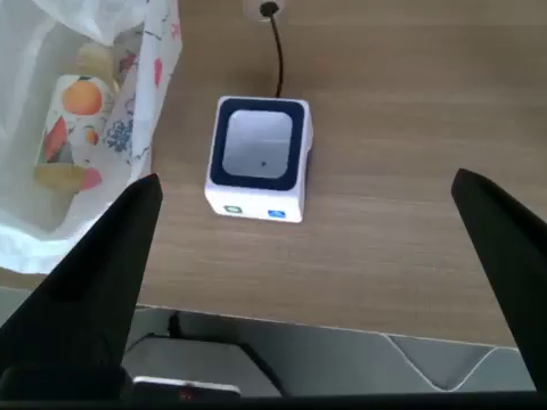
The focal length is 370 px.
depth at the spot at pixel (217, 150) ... 36.4 centimeters
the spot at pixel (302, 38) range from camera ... 47.1 centimeters
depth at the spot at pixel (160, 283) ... 39.3 centimeters
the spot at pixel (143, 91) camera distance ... 32.9 centimeters
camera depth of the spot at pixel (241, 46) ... 48.0 centimeters
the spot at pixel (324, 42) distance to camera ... 46.5 centimeters
